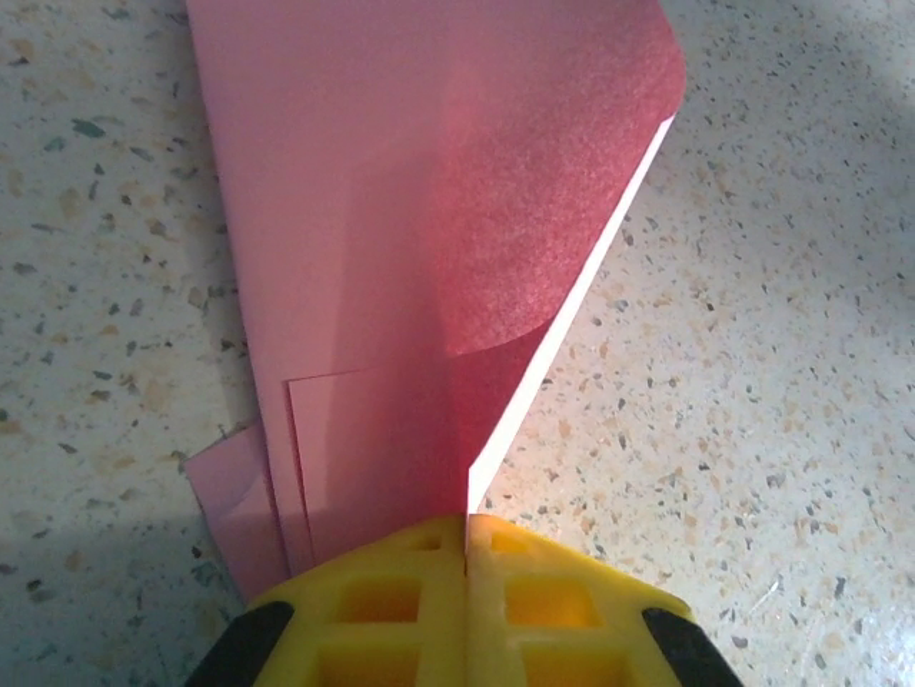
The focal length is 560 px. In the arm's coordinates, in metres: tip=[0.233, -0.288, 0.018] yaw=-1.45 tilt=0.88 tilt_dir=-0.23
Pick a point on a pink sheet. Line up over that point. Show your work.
Pink sheet: at (426, 158)
Spot straight below the gripper: (448, 546)
Gap right in the image ≈ -0.009 m
Gap up in the image ≈ 0.077 m
Image right, in the arm's axes = (cos(yaw), sin(yaw)) = (cos(-1.45), sin(-1.45)) = (0.121, -0.993)
Image up, in the arm's axes = (-sin(yaw), cos(yaw)) = (0.993, 0.121)
Move = gap right × image right + gap up × image up = -0.009 × (0.121, -0.993) + 0.077 × (0.993, 0.121) = (0.075, 0.018) m
New position = tip + move = (0.233, -0.288) + (0.075, 0.018) = (0.308, -0.270) m
Length of the move = √(0.075² + 0.018²) = 0.077 m
Lined up already (within 0.02 m)? 0.077 ≥ 0.02, so no
